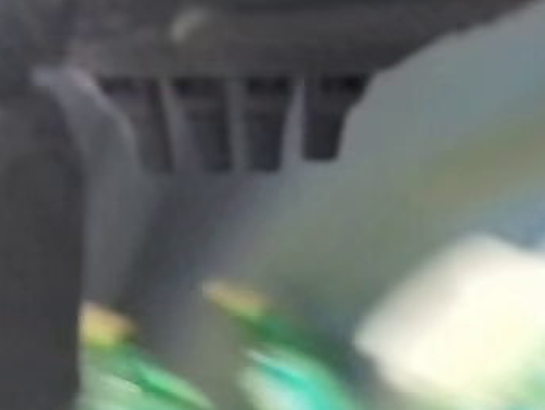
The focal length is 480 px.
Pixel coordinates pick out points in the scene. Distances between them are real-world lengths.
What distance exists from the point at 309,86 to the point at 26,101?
5.0 centimetres

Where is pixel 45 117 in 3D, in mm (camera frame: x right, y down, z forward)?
(-31, -12, 64)

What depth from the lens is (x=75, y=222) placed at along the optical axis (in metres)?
0.072

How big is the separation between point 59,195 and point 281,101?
0.048 meters

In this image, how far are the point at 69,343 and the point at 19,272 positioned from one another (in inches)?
0.74

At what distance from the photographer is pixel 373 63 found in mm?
62

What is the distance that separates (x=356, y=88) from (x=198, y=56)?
0.040 m

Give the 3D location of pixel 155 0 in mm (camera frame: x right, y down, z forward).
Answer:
(-13, -22, 51)

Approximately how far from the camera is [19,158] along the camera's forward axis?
6.0 cm

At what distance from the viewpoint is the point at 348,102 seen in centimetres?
9.6

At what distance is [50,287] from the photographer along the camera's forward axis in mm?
69

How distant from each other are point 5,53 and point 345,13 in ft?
0.134

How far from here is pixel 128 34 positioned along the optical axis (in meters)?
0.056

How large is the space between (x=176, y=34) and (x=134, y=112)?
0.040m

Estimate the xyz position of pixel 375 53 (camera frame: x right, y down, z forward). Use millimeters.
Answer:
(13, -19, 60)

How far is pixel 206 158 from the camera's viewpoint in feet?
0.381

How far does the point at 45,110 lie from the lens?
2.53 inches

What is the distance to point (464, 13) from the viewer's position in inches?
2.13
